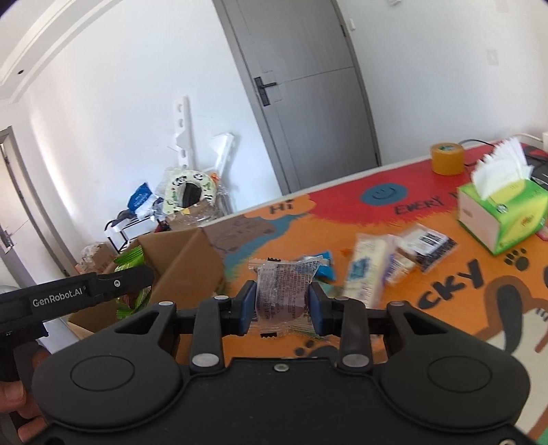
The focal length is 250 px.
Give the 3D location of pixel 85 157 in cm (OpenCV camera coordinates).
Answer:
(-180.2, -63.3, 177.9)

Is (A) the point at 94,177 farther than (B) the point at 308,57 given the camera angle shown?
Yes

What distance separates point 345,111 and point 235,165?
3.129 feet

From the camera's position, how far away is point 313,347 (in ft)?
0.809

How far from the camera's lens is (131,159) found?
184.6 cm

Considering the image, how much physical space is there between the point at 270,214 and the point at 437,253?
1.171 feet

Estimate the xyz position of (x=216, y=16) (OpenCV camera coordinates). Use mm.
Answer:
(-483, -1542, 1368)

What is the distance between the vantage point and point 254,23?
1424 mm

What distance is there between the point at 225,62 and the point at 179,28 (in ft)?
1.644

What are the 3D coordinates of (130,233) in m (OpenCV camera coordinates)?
(-1.424, 0.074, 2.114)

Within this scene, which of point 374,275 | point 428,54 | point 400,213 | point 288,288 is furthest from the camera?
point 428,54

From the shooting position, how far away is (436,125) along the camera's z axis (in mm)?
980

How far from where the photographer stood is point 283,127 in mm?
1825

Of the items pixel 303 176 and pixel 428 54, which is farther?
pixel 303 176

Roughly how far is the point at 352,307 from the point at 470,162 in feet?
1.899

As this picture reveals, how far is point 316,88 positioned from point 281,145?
51.9 centimetres

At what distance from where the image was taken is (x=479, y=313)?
19.7 cm

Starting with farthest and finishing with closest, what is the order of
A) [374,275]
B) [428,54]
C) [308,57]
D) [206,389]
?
1. [308,57]
2. [428,54]
3. [374,275]
4. [206,389]

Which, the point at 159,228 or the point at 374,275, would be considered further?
the point at 159,228

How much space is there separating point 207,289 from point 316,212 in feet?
0.851

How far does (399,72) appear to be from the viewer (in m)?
1.096

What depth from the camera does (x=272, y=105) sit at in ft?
5.708

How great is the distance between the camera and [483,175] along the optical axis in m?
0.253
